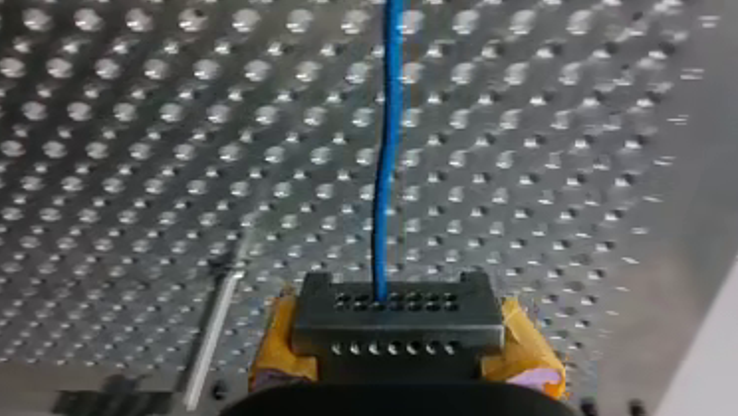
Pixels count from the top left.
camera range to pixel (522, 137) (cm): 24.5
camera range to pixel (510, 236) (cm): 28.2
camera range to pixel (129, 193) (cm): 28.6
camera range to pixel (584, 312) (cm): 31.3
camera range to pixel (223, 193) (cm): 28.1
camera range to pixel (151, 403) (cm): 20.5
